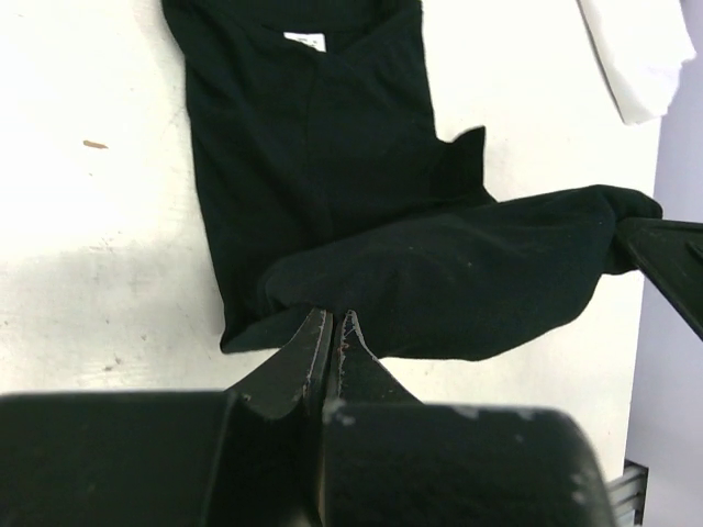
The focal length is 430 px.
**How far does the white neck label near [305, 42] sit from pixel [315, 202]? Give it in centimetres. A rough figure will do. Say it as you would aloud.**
Twelve centimetres.

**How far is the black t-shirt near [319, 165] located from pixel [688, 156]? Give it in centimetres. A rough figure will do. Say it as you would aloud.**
Sixty-three centimetres.

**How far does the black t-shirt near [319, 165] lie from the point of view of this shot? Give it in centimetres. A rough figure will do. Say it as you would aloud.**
Thirty-two centimetres.

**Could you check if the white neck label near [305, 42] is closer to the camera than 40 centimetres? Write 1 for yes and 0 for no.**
1

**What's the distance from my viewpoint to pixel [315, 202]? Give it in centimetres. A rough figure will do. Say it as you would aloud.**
Thirty-one centimetres.

